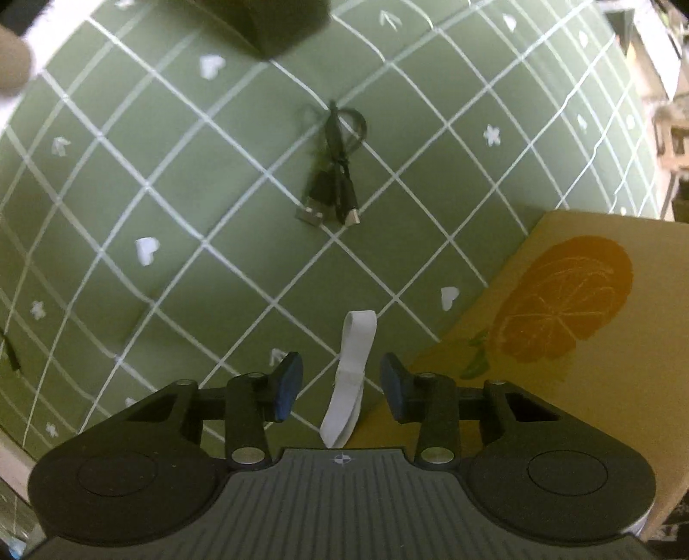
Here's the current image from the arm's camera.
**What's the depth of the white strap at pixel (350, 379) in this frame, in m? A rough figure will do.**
0.18 m

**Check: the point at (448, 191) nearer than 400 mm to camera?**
yes

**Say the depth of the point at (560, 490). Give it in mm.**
42 mm

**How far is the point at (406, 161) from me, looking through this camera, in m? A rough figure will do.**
0.16 m

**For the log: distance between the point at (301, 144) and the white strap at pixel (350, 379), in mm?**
134 mm

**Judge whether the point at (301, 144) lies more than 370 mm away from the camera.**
no

